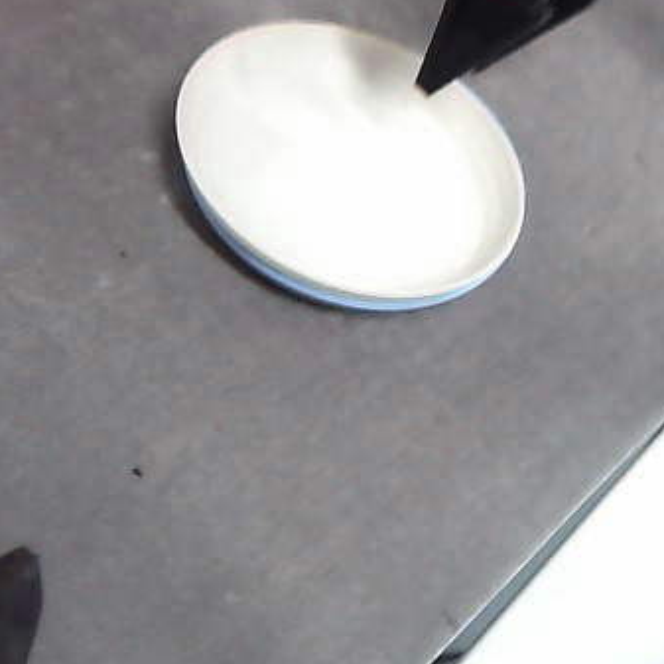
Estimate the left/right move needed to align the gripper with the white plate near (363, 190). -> Left by 0.8 centimeters
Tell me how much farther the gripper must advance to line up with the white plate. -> 41.4 centimeters
